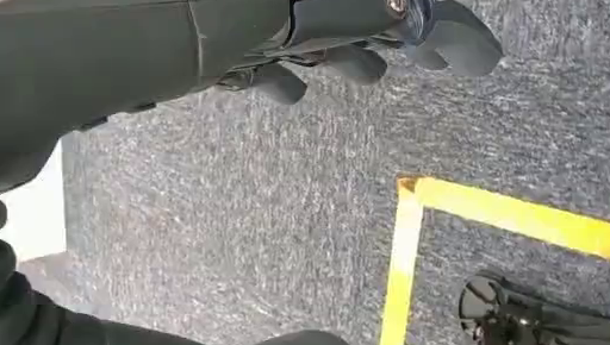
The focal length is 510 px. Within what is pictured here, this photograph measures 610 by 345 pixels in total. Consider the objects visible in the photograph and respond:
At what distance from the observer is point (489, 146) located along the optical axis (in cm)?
61.6

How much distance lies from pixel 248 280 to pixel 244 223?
4.70 inches

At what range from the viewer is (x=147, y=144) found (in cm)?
122.1

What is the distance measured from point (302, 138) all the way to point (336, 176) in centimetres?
9.4

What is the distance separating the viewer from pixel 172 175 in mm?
1165

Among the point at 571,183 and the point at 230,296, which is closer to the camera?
the point at 571,183

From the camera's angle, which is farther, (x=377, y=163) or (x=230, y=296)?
(x=230, y=296)

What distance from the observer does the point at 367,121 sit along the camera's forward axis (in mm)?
752

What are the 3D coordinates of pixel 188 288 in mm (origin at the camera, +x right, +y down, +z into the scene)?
(-264, 269, 1199)

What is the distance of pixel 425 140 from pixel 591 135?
0.21 m

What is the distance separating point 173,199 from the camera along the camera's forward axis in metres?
1.18

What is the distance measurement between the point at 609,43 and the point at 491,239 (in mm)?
266

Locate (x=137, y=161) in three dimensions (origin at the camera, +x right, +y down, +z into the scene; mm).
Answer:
(-394, -26, 1265)

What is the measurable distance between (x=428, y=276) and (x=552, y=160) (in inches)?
9.71

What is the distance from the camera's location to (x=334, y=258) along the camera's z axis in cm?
84.4

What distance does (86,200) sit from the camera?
1.51 m

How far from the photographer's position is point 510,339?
0.57 m

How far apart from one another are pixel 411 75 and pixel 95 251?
117.6 cm

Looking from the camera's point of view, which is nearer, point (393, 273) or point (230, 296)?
point (393, 273)

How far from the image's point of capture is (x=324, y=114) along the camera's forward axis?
813 millimetres

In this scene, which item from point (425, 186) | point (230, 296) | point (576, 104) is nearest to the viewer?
point (576, 104)

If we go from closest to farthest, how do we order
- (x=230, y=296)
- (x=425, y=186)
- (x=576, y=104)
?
(x=576, y=104) < (x=425, y=186) < (x=230, y=296)

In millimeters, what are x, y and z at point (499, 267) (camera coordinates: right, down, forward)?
(249, 121, 625)
